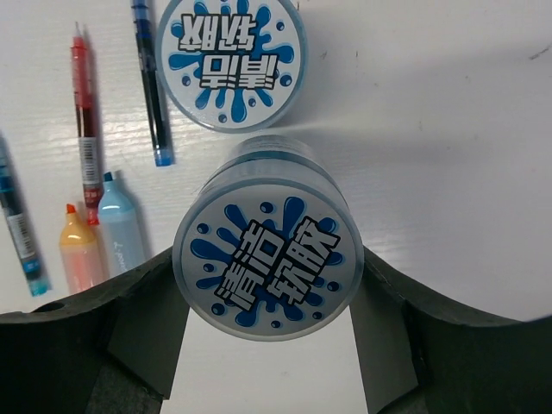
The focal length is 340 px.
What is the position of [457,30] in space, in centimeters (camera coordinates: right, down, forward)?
(10.4, -10.3, 19.9)

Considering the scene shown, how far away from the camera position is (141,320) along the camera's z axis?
0.293 feet

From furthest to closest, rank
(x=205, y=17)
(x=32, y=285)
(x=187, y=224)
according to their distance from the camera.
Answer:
(x=32, y=285), (x=205, y=17), (x=187, y=224)

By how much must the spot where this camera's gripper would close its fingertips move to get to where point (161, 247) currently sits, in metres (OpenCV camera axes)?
(-0.078, 0.011, 0.084)

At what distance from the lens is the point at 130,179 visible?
0.222 meters

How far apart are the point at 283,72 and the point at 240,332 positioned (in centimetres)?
10.4

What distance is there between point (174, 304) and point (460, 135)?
0.195 metres

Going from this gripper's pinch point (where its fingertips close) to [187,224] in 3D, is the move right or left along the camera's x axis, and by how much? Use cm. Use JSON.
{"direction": "left", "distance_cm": 2.4}

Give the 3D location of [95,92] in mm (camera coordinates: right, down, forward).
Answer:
(-117, -70, 209)

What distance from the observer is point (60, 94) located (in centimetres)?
20.9

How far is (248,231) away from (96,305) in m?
0.046

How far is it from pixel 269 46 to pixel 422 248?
0.551 feet

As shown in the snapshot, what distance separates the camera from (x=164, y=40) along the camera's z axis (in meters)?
0.139

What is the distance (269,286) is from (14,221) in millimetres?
207

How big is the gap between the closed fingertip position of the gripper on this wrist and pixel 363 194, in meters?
0.098

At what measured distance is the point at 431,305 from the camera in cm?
7.7

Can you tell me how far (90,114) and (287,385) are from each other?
23.7 centimetres

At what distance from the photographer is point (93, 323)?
0.067m

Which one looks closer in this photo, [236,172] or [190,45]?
[236,172]

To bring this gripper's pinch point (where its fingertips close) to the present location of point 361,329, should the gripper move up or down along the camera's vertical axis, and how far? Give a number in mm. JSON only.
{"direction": "down", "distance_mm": 23}

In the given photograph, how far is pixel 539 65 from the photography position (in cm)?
20.4

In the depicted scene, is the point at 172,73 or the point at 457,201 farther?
the point at 457,201

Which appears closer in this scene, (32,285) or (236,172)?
(236,172)

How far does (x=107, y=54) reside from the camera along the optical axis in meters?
0.204

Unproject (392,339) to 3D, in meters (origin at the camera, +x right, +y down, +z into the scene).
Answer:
(0.026, 0.032, 0.081)

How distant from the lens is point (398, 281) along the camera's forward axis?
0.095m

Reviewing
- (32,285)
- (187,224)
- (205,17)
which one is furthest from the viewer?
(32,285)
